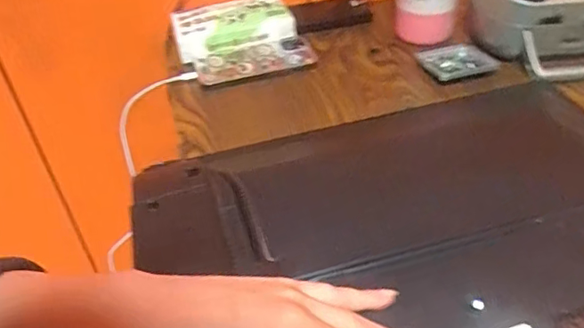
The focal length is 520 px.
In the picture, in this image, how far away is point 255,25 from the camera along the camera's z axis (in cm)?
57.2

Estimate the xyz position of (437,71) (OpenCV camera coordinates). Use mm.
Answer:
(149, -95, 537)

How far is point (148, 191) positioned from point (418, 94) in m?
0.30

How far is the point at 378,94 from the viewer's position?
1.759ft

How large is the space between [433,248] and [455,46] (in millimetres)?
308

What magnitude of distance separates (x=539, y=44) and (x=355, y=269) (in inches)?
13.23

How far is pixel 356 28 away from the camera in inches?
24.60

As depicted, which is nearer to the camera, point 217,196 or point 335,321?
point 335,321

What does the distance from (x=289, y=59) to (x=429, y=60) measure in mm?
150

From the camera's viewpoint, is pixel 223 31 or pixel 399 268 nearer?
pixel 399 268

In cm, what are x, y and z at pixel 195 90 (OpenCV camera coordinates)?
(-10.9, -8.3, 58.5)

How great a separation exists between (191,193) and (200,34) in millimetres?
287

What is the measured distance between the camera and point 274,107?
61.9 centimetres

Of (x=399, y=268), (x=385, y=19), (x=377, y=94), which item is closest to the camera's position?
(x=399, y=268)

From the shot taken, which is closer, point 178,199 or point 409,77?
point 178,199

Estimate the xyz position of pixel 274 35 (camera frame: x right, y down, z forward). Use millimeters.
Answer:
(-20, -146, 588)

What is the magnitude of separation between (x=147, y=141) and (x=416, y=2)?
38.7 centimetres

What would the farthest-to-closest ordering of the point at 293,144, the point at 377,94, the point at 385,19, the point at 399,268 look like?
the point at 385,19 > the point at 377,94 > the point at 293,144 > the point at 399,268

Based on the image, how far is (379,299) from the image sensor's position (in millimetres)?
279

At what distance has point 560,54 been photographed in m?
0.53

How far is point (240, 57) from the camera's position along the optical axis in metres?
0.60

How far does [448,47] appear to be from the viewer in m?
0.57

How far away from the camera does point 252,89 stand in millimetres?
590
